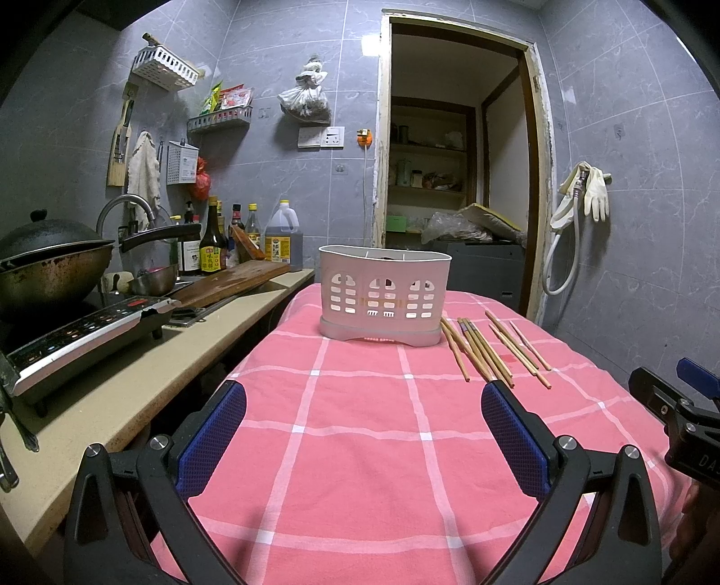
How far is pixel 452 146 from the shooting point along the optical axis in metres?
2.012

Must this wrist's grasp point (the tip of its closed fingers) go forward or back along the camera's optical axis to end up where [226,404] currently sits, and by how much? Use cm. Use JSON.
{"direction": "back", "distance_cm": 3.9}

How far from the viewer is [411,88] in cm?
179.2

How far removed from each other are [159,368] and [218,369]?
0.115 meters

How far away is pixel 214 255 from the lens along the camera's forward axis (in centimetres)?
81.2

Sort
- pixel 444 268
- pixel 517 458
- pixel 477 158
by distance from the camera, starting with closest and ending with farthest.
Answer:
1. pixel 517 458
2. pixel 444 268
3. pixel 477 158

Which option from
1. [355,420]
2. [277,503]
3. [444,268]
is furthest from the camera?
[444,268]

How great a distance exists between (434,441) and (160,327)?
402mm

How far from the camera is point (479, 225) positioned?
1433 millimetres

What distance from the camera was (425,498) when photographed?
0.143m

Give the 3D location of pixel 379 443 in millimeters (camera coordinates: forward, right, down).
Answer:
(198, 14, 110)

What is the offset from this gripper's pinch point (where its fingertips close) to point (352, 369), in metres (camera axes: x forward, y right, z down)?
(0.190, -0.011, 0.043)

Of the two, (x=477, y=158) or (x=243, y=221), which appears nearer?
(x=243, y=221)

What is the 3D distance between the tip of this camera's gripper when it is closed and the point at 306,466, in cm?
9.6

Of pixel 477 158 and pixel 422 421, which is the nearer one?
pixel 422 421

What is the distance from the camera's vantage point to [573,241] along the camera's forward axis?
0.856m

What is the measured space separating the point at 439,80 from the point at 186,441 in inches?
104.02

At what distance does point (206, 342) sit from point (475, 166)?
2340 mm

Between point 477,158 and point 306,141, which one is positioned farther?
point 477,158

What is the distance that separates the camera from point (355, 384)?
289 mm

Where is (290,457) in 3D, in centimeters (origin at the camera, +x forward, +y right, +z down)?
(17.5, -5.2, 11.3)

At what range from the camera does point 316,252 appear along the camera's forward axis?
3.339 feet

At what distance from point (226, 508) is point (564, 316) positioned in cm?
128.7

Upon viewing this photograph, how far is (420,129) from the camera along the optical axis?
201.6 cm

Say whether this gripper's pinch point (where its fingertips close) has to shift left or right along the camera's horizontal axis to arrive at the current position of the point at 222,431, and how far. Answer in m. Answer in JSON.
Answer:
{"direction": "left", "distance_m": 0.052}

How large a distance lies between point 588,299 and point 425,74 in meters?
2.132

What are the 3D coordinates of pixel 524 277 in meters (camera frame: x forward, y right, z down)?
(1.124, 0.761, -0.120)
